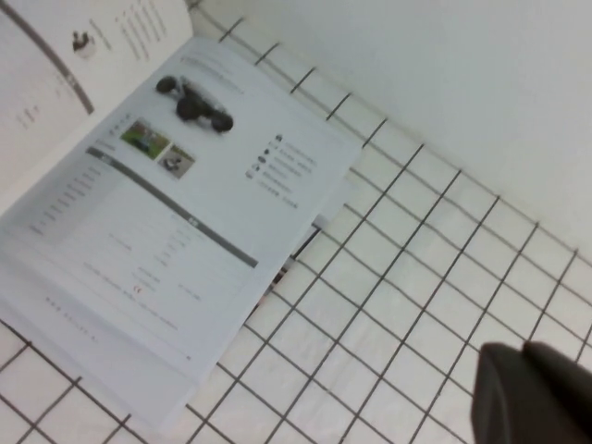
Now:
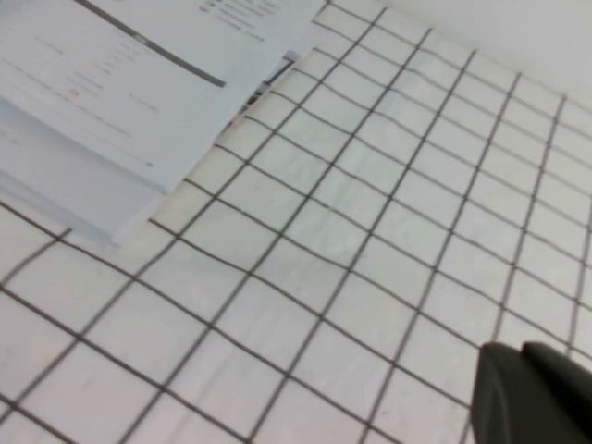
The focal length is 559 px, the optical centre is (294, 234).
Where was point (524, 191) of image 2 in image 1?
hidden
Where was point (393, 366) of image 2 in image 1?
out of view
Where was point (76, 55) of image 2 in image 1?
[141, 248]
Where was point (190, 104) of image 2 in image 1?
[226, 288]
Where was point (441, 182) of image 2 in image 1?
[430, 357]
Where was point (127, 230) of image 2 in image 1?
[166, 420]
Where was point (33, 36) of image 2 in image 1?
[109, 232]
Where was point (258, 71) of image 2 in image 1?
[288, 244]
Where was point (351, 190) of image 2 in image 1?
[349, 368]
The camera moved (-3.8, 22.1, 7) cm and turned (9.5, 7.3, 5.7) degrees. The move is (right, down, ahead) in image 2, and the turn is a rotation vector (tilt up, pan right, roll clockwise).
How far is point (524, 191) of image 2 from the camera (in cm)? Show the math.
Same point in image 1: hidden, so can't triangulate
Depth by eye ≈ 43.9 cm
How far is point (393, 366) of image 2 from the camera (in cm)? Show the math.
Same point in image 1: out of view, so can't triangulate
Depth by eye ≈ 31.2 cm
